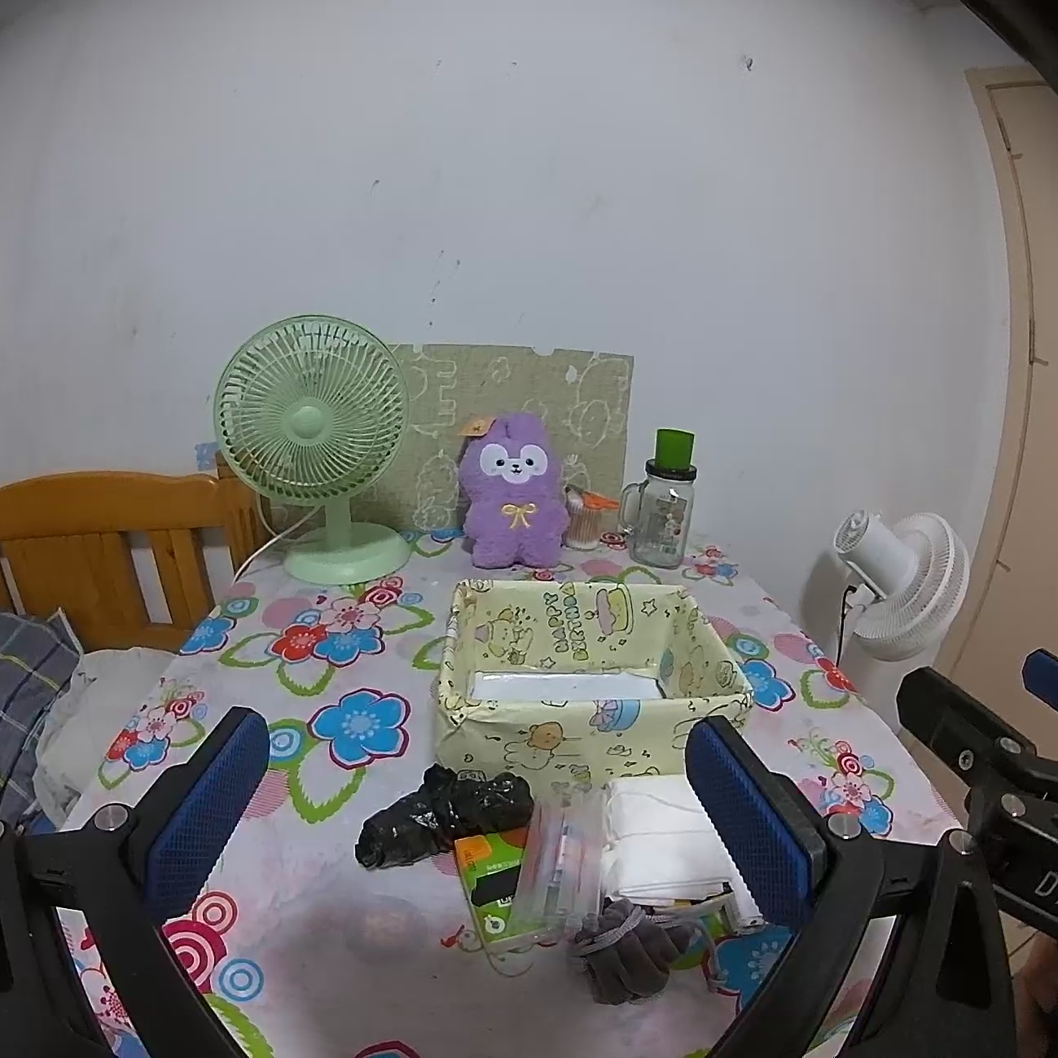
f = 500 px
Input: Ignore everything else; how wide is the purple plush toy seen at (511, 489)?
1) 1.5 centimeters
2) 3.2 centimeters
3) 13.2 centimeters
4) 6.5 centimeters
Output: 3
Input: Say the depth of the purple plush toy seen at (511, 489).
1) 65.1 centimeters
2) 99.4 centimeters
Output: 1
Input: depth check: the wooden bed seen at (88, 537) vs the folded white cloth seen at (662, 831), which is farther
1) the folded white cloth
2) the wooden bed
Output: 2
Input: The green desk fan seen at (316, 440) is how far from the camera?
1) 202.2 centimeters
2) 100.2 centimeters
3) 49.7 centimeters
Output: 3
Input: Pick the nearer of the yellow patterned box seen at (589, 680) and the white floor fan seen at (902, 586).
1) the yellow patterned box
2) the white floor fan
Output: 1
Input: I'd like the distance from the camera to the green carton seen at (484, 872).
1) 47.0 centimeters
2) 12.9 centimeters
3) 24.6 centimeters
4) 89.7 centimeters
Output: 3
